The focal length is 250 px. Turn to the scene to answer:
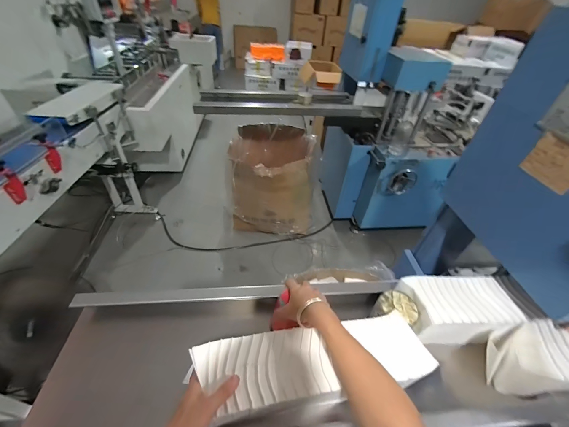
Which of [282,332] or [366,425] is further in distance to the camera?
[282,332]

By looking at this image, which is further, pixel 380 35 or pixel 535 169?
pixel 380 35

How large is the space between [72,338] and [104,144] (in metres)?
1.272

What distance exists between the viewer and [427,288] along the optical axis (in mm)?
567

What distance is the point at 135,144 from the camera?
5.930 feet

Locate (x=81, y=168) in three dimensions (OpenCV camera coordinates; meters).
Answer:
(-1.042, -0.230, 1.260)

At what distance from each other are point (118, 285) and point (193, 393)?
141.5 centimetres

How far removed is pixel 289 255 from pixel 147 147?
139.4 cm

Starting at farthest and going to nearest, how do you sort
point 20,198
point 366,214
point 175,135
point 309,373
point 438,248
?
point 175,135 → point 366,214 → point 20,198 → point 438,248 → point 309,373

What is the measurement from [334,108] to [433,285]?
1259mm

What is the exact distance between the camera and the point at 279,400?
0.392 metres

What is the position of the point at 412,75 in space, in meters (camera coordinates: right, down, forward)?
(0.696, -0.746, 1.330)

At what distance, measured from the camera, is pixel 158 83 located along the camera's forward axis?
235.0cm

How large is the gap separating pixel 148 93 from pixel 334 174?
5.614ft

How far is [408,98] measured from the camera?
1516 mm

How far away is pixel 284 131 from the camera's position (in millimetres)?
1917

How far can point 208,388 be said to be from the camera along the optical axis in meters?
0.397

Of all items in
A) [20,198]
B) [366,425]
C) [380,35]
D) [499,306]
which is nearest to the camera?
[366,425]

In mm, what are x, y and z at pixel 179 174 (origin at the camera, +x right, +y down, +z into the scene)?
(-1058, -396, 2468)

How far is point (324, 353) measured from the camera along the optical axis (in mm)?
450

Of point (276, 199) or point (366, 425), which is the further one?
point (276, 199)

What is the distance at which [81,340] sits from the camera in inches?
22.26

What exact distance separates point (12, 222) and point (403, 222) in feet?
6.550
